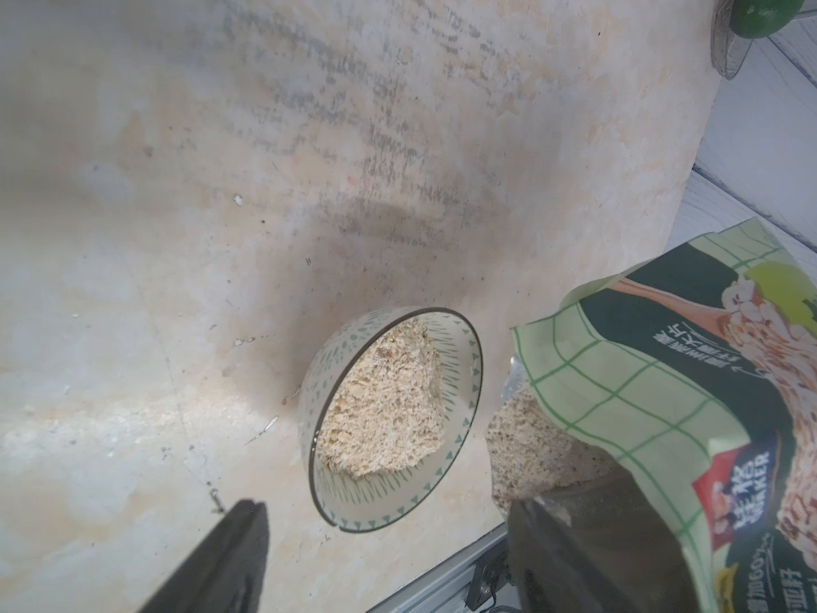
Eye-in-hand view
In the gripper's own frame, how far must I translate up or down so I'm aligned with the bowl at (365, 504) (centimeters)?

It's 9.9 cm down in the gripper's frame.

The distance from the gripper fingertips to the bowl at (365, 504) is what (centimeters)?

About 12.3 cm straight-line.

